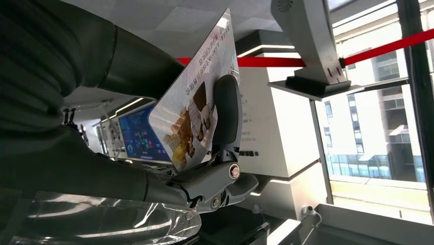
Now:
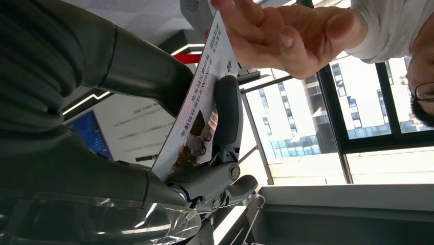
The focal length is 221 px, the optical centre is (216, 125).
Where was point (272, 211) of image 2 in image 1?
[328, 232]
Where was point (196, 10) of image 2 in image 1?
[287, 11]
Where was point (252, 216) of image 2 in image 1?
[305, 234]
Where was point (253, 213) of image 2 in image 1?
[307, 230]
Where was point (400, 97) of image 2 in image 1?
out of view
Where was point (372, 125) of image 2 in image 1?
out of view
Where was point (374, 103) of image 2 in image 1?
out of view
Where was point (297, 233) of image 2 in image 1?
out of view
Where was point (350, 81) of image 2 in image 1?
out of view
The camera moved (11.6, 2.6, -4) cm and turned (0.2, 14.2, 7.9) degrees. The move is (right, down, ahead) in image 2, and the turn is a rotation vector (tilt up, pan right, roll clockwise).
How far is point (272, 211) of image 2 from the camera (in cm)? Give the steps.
Match in image 1: (328, 232)
Lens distortion: small
With the camera's turn undone = (328, 232) rotated by (-0.2, -14.2, -7.9) degrees = (278, 212)
Shift in x = 278 - 272 = 6 px, too small to triangulate
Estimated depth ≈ 400.4 cm
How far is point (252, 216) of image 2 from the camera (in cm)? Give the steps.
Match in image 1: (305, 234)
Lens distortion: small
With the camera's turn undone = (305, 234) rotated by (-0.2, -14.2, -7.9) degrees = (259, 218)
Shift in x = 259 - 252 = 7 px, too small to triangulate
Estimated depth ≈ 357.1 cm
